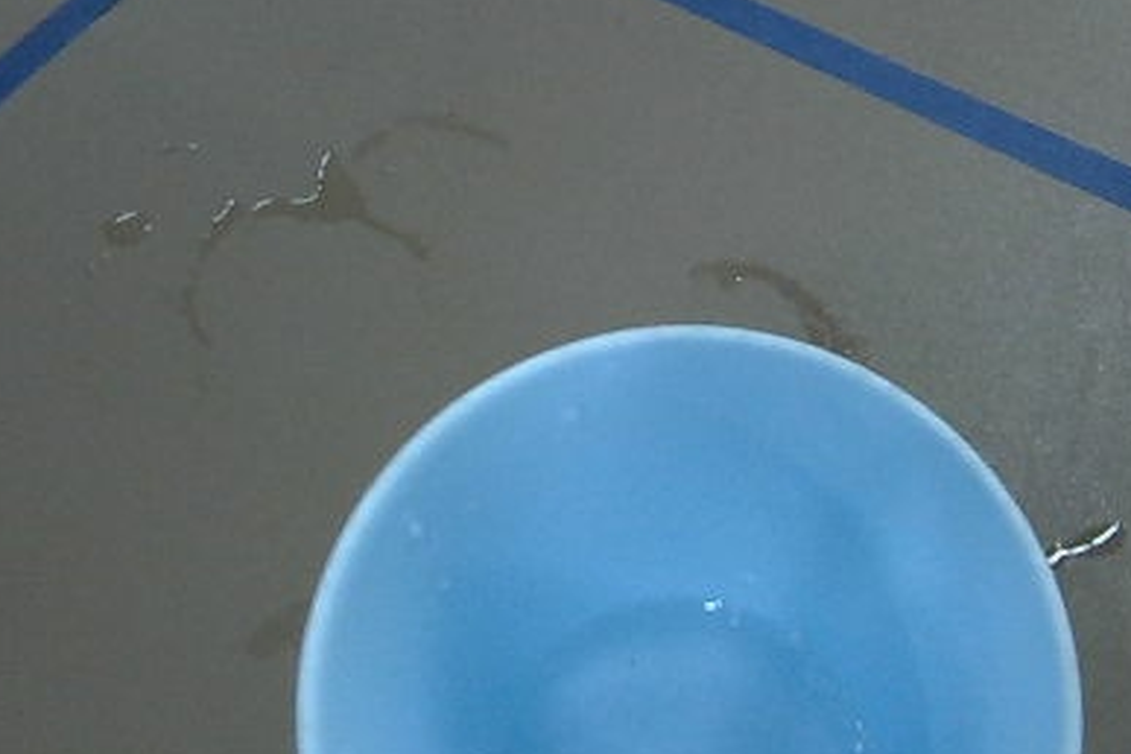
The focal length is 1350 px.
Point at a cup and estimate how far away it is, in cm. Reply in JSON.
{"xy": [688, 699], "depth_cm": 20.5}
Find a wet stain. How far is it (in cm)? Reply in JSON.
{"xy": [819, 320], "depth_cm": 25.0}
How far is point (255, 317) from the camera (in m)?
0.26
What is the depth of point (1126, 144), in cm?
26.9
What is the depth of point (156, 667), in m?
0.22
